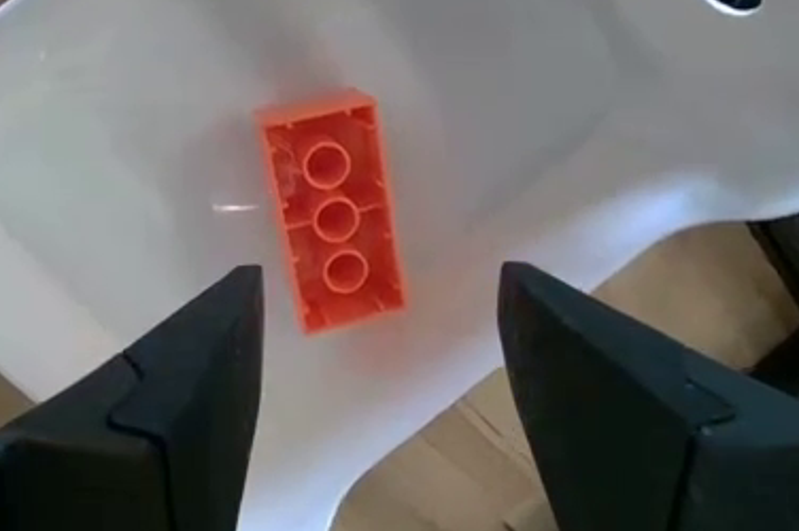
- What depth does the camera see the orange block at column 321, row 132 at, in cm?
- It's 19.0 cm away.
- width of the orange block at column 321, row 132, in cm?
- 3.2 cm, roughly.
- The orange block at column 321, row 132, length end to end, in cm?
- Looks like 6.6 cm.
